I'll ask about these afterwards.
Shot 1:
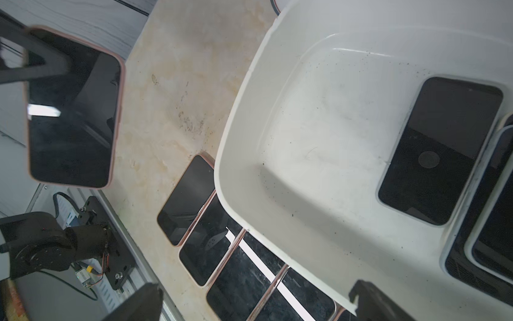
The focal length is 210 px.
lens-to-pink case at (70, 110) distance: 8 inches.
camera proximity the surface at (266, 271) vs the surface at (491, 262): The surface at (491, 262).
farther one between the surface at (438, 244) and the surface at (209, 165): The surface at (209, 165).
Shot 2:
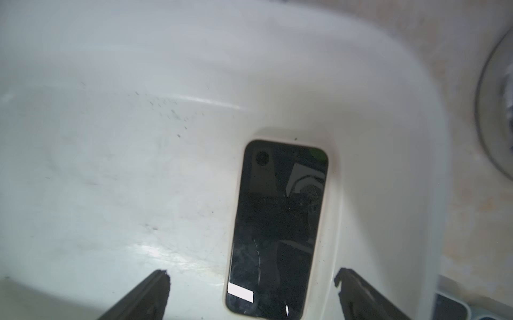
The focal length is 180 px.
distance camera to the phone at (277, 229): 6 inches.
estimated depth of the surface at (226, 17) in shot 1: 15 inches.
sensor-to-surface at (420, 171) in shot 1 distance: 9 inches.
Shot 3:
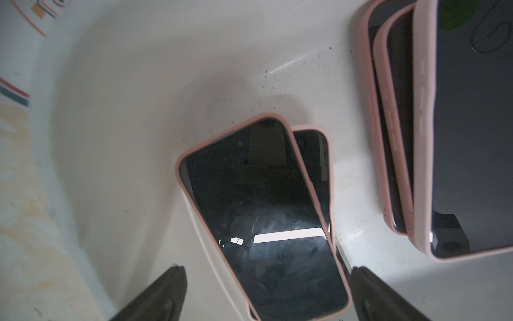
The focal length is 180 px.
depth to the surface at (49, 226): 6 inches.
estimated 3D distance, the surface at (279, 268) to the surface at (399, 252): 4 inches.
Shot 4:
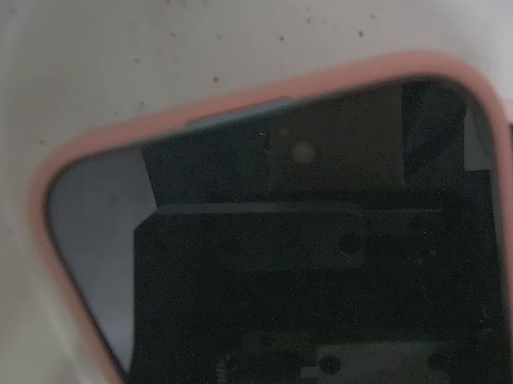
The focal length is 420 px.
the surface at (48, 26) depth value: 4 inches.
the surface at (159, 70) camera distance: 4 inches.
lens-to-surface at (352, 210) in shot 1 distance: 10 inches.
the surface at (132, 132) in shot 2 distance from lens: 6 inches.
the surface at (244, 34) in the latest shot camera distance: 3 inches.
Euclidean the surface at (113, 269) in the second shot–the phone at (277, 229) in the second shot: 7 inches.
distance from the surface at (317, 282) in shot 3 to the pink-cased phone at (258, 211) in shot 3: 3 inches.
